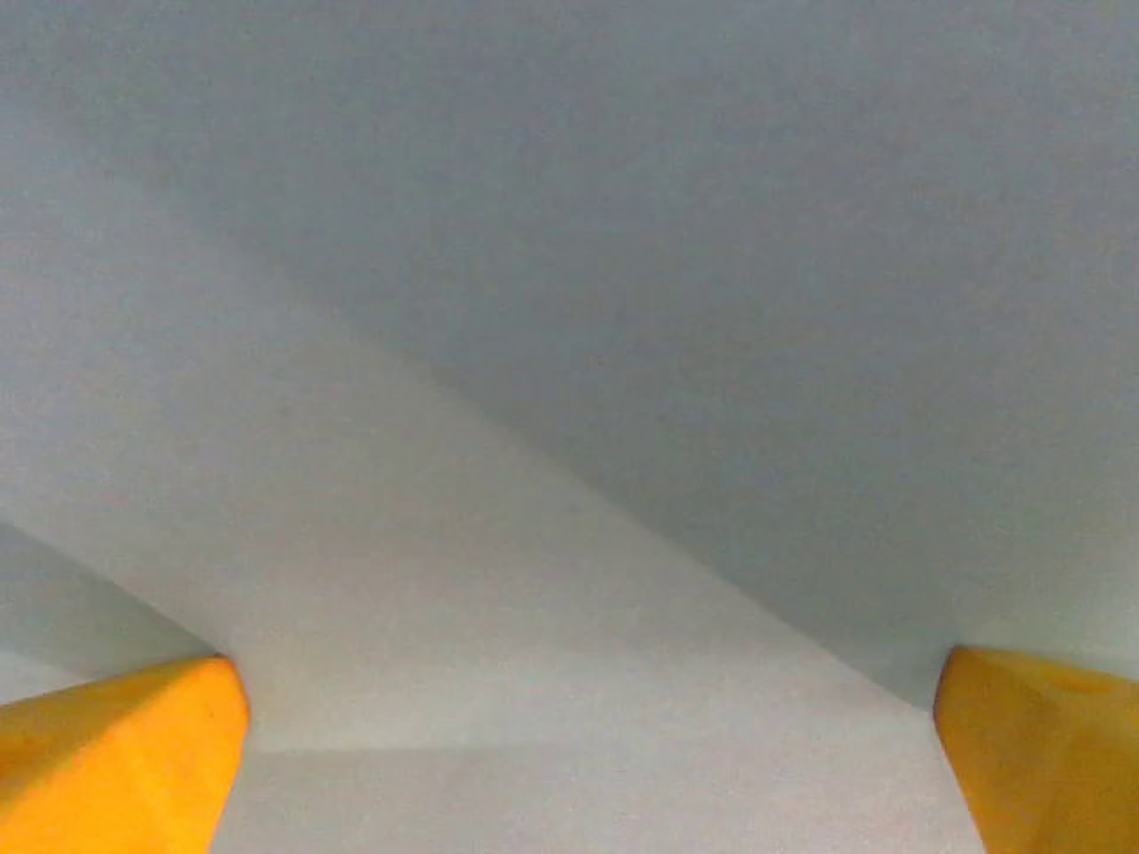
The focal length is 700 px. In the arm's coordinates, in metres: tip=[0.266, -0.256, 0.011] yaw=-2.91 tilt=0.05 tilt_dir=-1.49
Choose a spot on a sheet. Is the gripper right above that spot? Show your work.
Sheet: at (570, 358)
Going straight down, the gripper lands at: (588, 690)
Error right in the image ~ -0.001 m
Error up in the image ~ 0.048 m
Image right, in the arm's axes = (cos(yaw), sin(yaw)) = (cos(-2.91), sin(-2.91)) = (-0.973, -0.230)
Image up, in the arm's axes = (-sin(yaw), cos(yaw)) = (0.230, -0.973)
Move = error right * image right + error up * image up = -0.001 * (-0.973, -0.230) + 0.048 * (0.230, -0.973) = (0.012, -0.046) m
Target = tip + move = (0.266, -0.256) + (0.012, -0.046) = (0.278, -0.302) m
Length of the move = sqrt(0.012**2 + (-0.046)**2) = 0.048 m
Lined up (within 0.02 m)? 0.048 >= 0.02, so no
